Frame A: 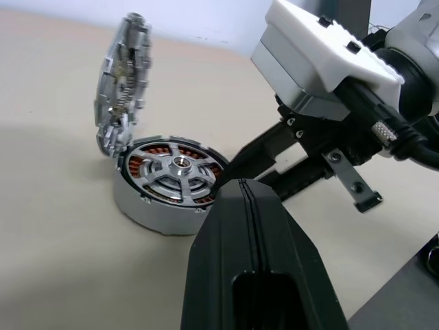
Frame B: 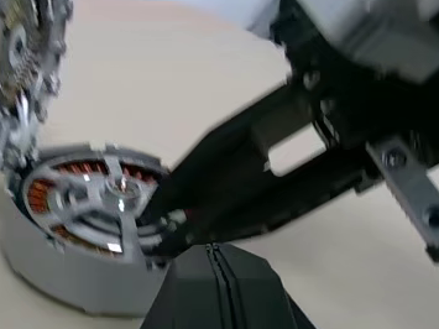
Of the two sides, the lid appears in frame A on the left.
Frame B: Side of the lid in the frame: left.
